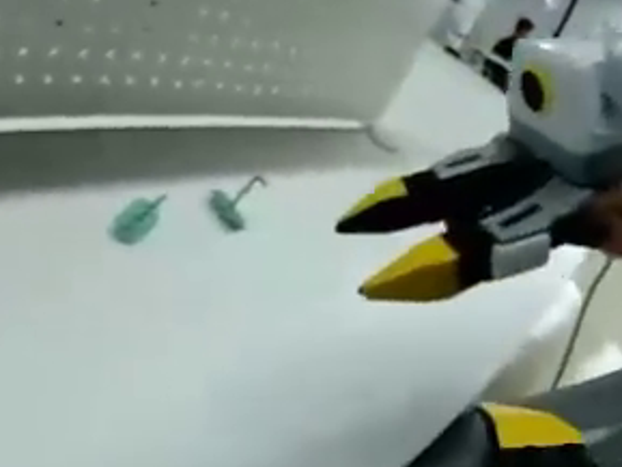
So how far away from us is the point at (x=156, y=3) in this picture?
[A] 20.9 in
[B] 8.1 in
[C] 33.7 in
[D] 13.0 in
[D] 13.0 in
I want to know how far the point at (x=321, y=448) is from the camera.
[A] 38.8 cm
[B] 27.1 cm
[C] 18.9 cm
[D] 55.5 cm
[B] 27.1 cm
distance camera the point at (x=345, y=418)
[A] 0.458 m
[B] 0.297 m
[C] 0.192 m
[B] 0.297 m
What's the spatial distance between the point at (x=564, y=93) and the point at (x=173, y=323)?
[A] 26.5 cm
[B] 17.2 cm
[A] 26.5 cm
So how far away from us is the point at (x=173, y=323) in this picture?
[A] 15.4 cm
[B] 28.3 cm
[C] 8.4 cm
[B] 28.3 cm
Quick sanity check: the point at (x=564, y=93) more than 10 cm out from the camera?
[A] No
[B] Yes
[B] Yes
